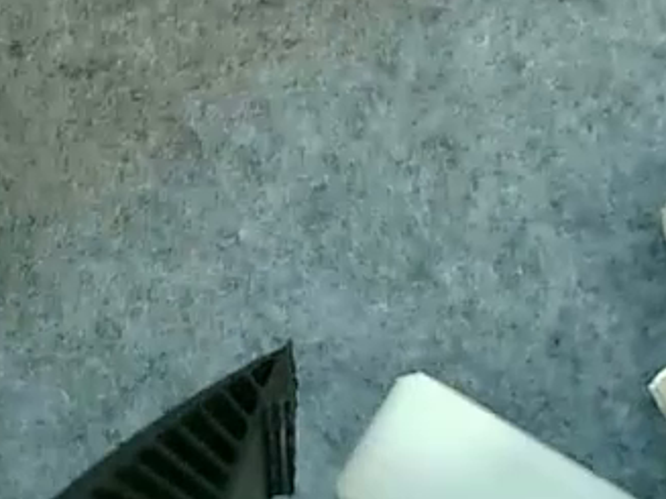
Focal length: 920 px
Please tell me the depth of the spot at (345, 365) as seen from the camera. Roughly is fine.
~151 mm

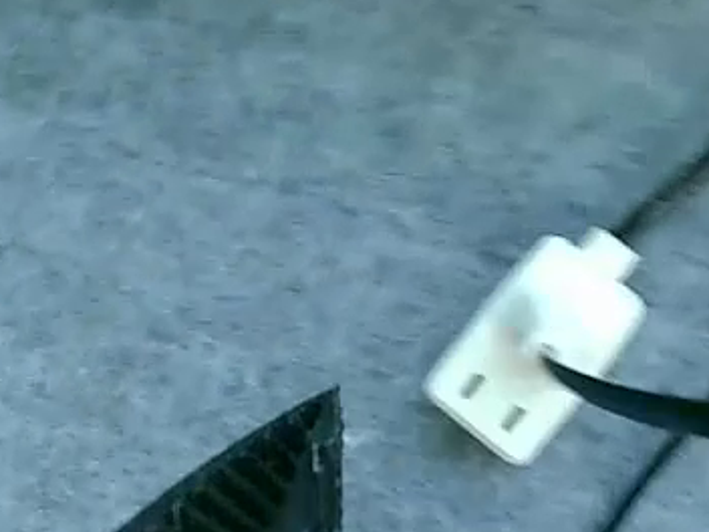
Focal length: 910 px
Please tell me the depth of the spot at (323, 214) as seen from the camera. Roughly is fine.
~239 mm

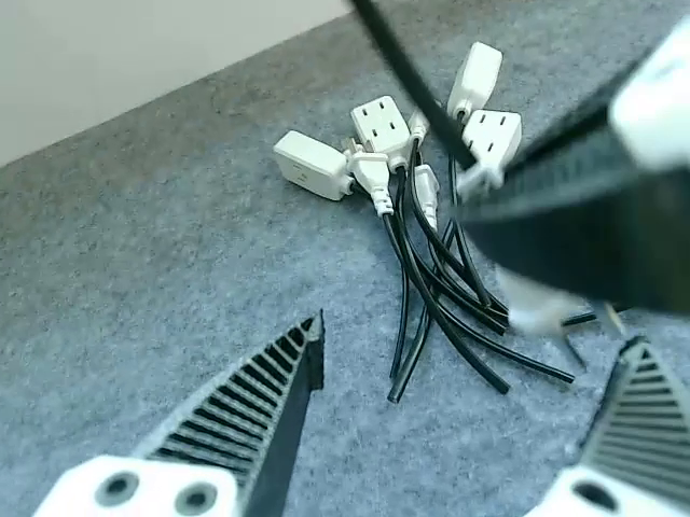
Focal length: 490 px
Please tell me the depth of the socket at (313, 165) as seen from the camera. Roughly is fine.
~295 mm

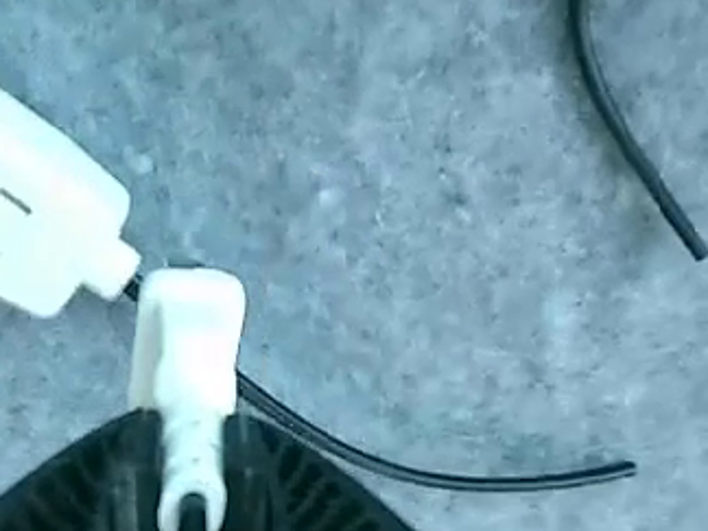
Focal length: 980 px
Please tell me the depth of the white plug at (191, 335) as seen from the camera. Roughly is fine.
~138 mm

